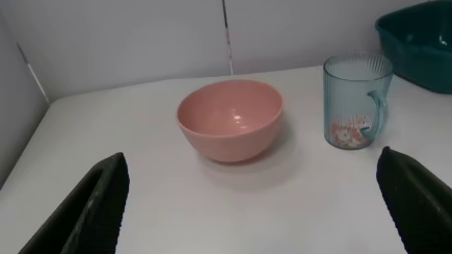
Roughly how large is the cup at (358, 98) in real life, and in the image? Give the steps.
Actual span ≈ 12.5 cm
Edges: (358, 53), (358, 148)
Span in pixels = 148 − 53 = 95 px
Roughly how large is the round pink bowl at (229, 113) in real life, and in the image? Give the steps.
Actual span ≈ 14.0 cm
Edges: (178, 120), (280, 120)
Span in pixels = 280 − 178 = 102 px
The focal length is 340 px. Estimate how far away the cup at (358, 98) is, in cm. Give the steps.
Depth = focal length × actual span ÷ span in pixels = 340 × 12.5 ÷ 95 = 44.7 cm
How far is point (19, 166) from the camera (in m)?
0.549
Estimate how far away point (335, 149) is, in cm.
47.5
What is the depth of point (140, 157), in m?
0.522
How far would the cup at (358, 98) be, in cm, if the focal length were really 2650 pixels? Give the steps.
Depth = focal length × actual span ÷ span in pixels = 2650 × 12.5 ÷ 95 = 348.7 cm
